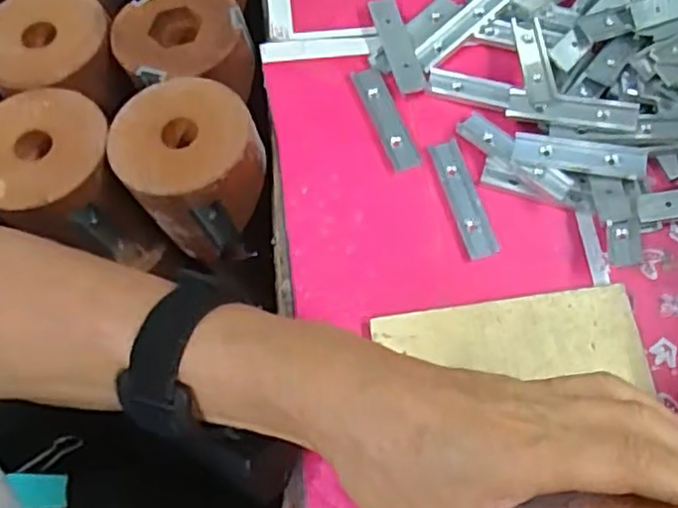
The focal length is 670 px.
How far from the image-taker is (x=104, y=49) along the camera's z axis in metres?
0.430

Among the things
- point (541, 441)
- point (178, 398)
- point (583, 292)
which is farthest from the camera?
point (583, 292)

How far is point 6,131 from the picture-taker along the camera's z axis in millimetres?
416

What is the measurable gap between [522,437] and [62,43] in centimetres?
36.0

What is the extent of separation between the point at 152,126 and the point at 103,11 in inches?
3.75

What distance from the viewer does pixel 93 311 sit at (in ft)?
0.969

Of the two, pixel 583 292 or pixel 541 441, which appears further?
pixel 583 292

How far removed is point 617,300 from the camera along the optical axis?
1.192 feet

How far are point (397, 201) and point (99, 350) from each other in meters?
0.183

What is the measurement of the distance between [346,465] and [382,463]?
0.015 m

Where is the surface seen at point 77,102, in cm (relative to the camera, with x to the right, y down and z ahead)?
(-14.8, -9.0, 42.1)

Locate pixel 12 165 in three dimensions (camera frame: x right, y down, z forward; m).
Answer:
(-0.175, -0.051, 0.406)

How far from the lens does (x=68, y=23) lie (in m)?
0.441

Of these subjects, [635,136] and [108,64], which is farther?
[108,64]

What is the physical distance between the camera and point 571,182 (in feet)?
1.264

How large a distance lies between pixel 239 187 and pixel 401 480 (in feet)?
0.695

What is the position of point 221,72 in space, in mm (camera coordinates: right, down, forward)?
(-70, -113, 428)

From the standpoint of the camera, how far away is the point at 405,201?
0.403 meters

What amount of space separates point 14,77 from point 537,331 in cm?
33.7

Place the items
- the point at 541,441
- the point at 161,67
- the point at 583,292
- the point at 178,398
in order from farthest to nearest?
the point at 161,67
the point at 583,292
the point at 178,398
the point at 541,441

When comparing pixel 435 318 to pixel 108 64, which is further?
pixel 108 64

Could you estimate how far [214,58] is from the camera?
41.6 centimetres

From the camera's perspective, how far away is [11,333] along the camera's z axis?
0.969 feet
